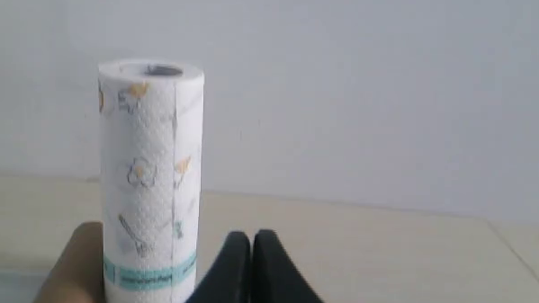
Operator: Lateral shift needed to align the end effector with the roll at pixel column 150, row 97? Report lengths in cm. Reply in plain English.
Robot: Should be 7.0 centimetres left.
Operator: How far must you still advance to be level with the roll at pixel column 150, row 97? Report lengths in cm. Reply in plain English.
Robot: 19.8 centimetres from the fingertips.
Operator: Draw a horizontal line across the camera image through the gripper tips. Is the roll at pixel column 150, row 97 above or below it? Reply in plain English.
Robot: In the camera image, the roll at pixel column 150, row 97 is above the gripper tips.
